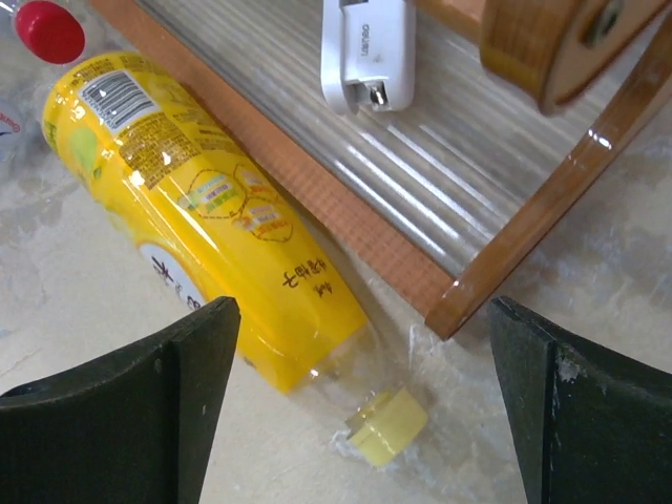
### If I crop a thin strip at a time from the right side, which of the yellow bottle at (186, 194) or the red cap at (47, 25) stays in the picture longer?
the red cap

### Which way in the image should the red cap at (47, 25) be dragged so it ends up nearer the yellow bottle at (186, 194), left or right?
right

### Turn the image a quarter turn counterclockwise. Which of the yellow bottle at (186, 194) or the red cap at (47, 25) would then be further right?
the yellow bottle

